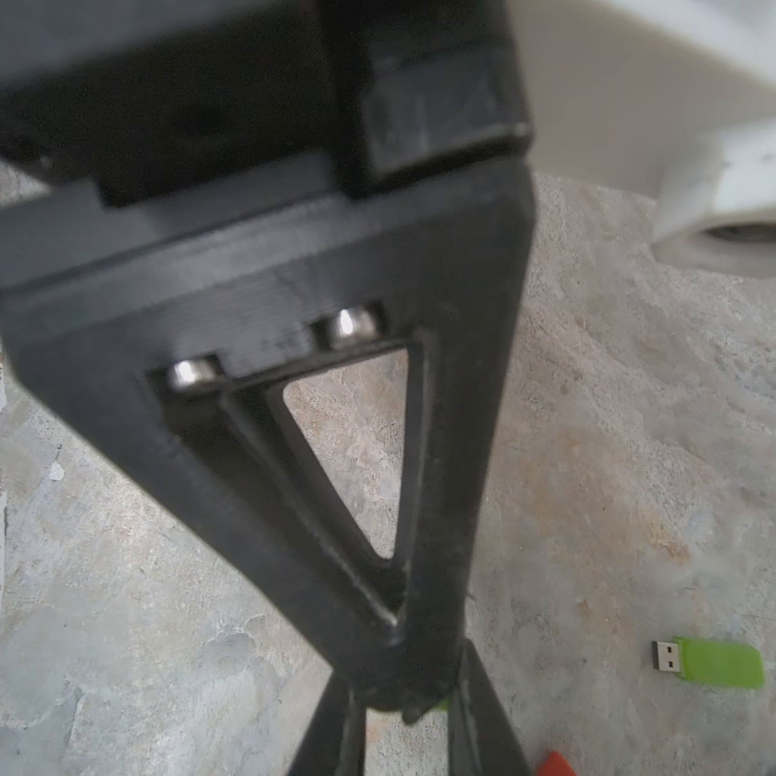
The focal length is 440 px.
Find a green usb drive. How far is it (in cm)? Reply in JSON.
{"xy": [718, 664], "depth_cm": 21.2}
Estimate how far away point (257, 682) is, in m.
0.191
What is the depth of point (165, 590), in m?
0.197
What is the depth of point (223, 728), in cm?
18.4
